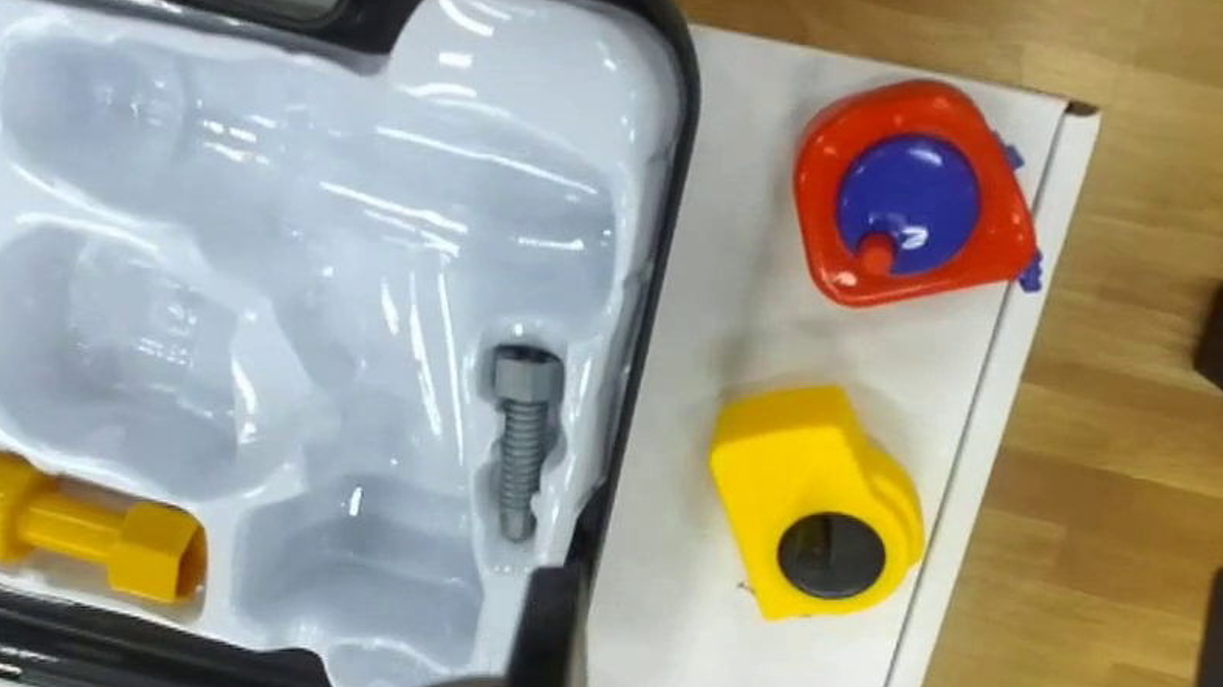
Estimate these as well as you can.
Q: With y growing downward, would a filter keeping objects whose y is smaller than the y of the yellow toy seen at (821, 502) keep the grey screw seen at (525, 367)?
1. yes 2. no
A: 1. yes
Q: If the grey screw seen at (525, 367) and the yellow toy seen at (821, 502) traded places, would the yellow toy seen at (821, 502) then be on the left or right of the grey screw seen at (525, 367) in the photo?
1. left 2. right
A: 1. left
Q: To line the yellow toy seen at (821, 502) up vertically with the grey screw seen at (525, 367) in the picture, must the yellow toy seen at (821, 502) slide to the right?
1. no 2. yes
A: 1. no
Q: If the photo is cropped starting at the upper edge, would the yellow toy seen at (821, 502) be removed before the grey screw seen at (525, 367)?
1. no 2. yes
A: 1. no
